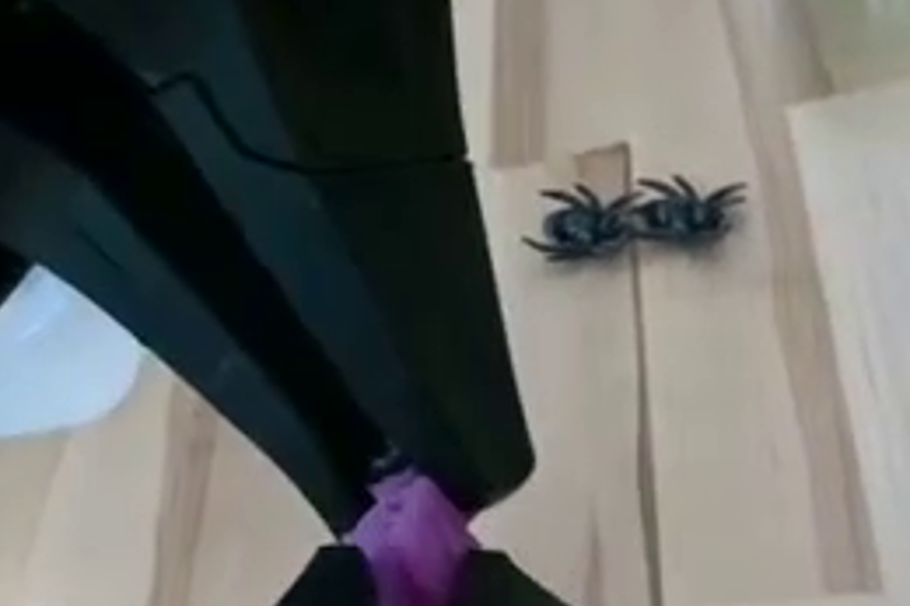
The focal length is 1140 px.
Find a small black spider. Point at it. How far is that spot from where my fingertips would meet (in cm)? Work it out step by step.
Where the fingertips would meet: at (416, 600), depth ≈ 11.0 cm
Small black spider: at (687, 218), depth ≈ 30.5 cm
Ahead = object depth − fingertip depth = 30.5 − 11.0 = 19.5 cm
Right of the fingertips ≈ 9.1 cm
Down from the fingertips ≈ -6.8 cm
Straight-line distance = √(ahead² + right² + down²) = √(19.5² + 9.1² + (-6.8)²) = 22.6 cm
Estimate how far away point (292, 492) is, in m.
0.303
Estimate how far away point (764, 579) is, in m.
0.238
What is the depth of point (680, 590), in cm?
24.3
